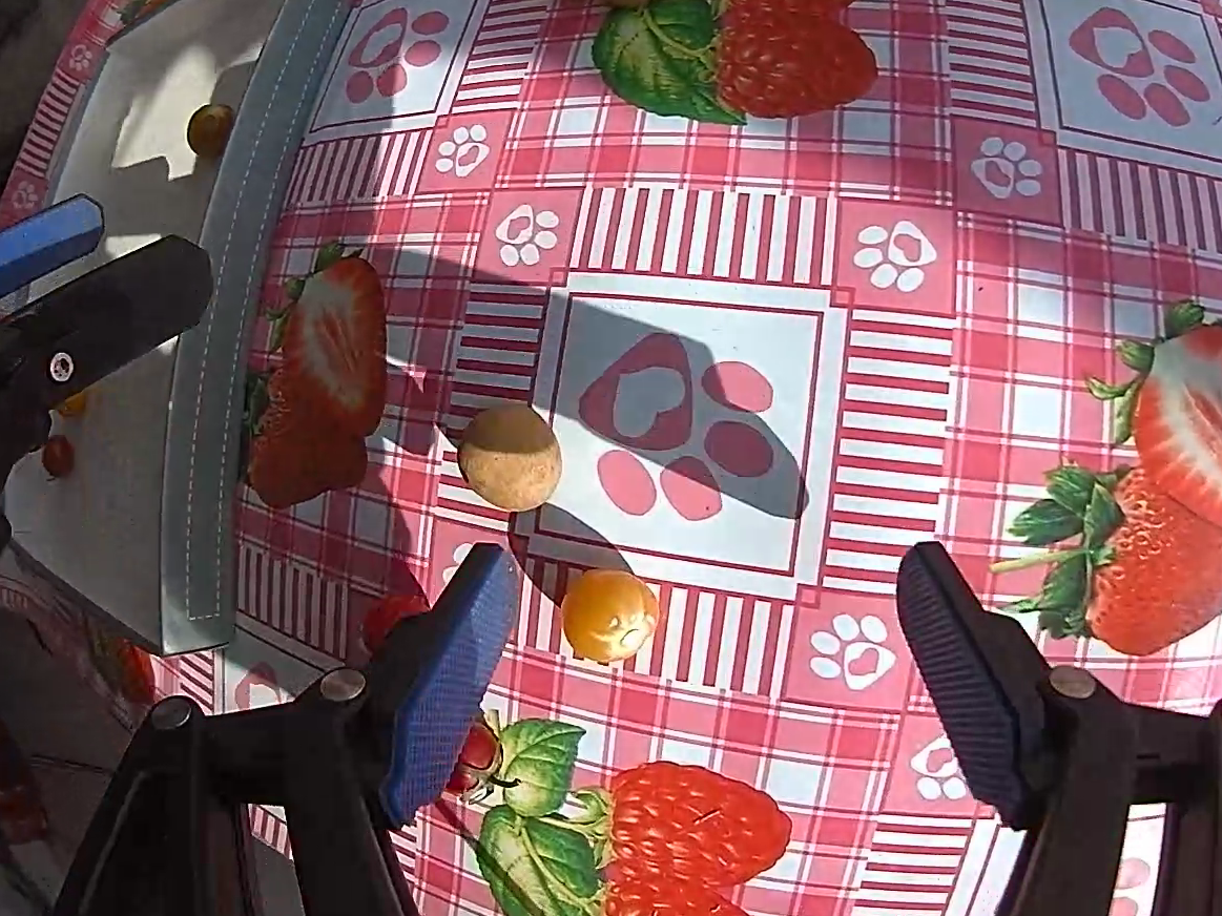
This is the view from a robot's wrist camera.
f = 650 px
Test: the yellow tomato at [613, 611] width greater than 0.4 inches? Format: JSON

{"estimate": true}

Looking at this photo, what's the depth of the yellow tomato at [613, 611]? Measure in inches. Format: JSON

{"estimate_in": 5}

